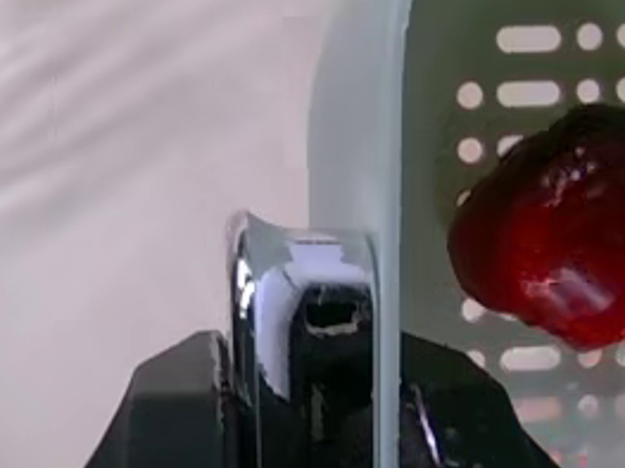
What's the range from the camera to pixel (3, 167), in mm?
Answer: Around 229 mm
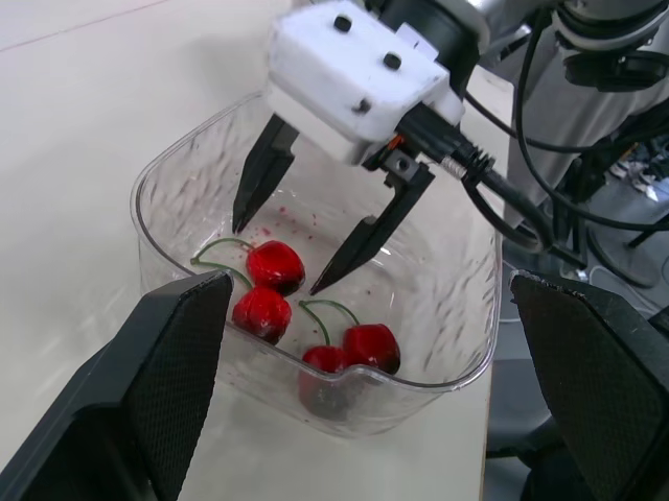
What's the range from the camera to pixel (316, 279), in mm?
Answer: Around 239 mm
